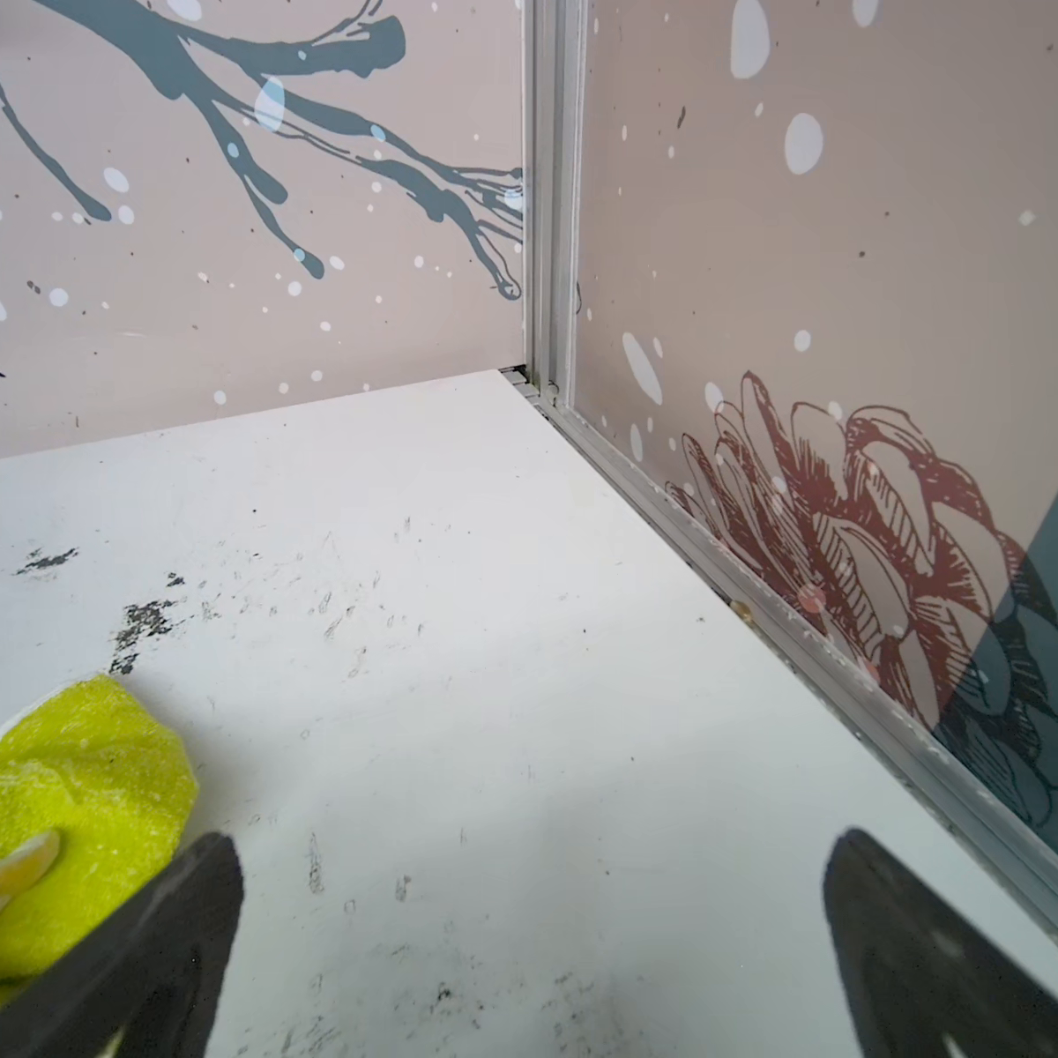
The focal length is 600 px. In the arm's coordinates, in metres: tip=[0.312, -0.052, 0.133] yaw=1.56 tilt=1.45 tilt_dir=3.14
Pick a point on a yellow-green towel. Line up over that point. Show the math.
Yellow-green towel: at (88, 769)
Going straight down, the gripper lands: below the picture
Error right in the picture: about -0.132 m
Error up in the picture: about 0.054 m
Picture right, in the arm's axes = (cos(yaw), sin(yaw)) = (cos(1.56), sin(1.56)) = (0.011, 1.000)
Picture up, in the arm's axes = (-sin(yaw), cos(yaw)) = (-1.000, 0.011)
Move = error right * picture right + error up * picture up = -0.132 * (0.011, 1.000) + 0.054 * (-1.000, 0.011) = (-0.055, -0.131) m
New position = tip + move = (0.312, -0.052) + (-0.055, -0.131) = (0.257, -0.183) m
Distance to move = sqrt((-0.055)^2 + (-0.131)^2) = 0.142 m
Lined up before the move (within 0.02 m)? 0.142 >= 0.02, so no
